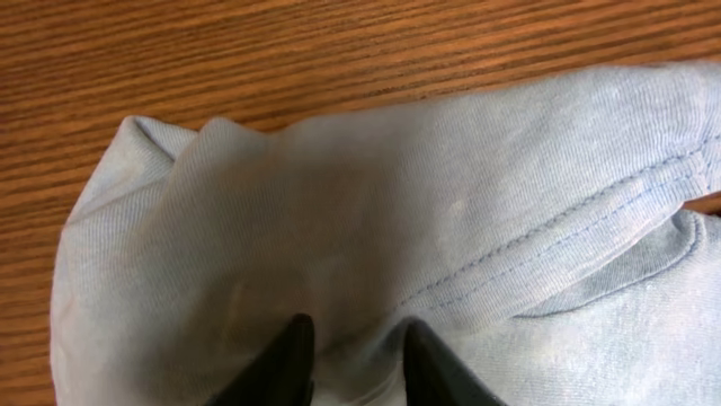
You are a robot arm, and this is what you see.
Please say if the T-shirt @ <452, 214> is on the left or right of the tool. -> right
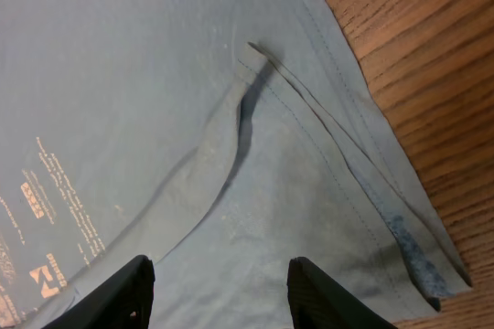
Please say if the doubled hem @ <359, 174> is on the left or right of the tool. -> right
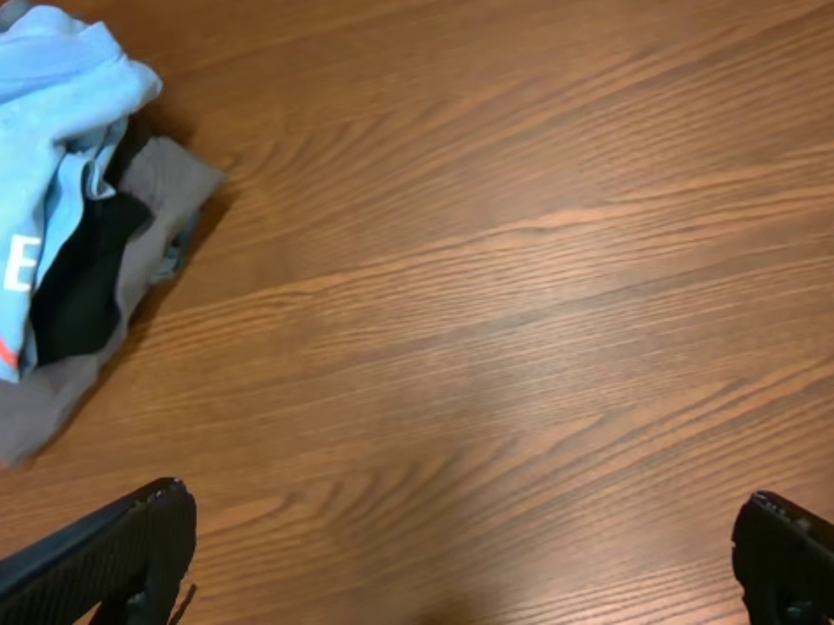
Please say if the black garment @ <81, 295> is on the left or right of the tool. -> left
